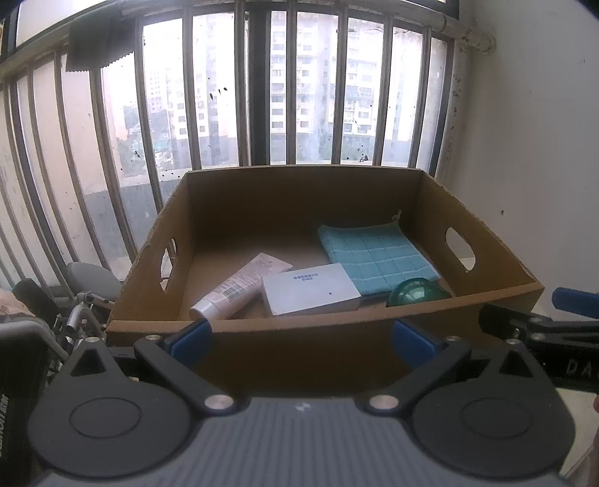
Do you think the folded teal cloth at (376, 257) or the pink-white tube at (240, 287) is closer to the camera? the pink-white tube
Find the depth of the open cardboard box at (330, 337). Give it in cm. 19.4 cm
Is the white flat box at (309, 294) less than 20 cm away from where the picture was taken? Answer yes or no. no
Given the surface at (312, 211) and the surface at (528, 250), return the one closer to the camera. the surface at (312, 211)
Need depth of the surface at (445, 346) from the camera. Give it in cm. 8.9 cm
I need to know if the surface at (441, 145) is closer than 200 cm to the camera. Answer yes or no. yes
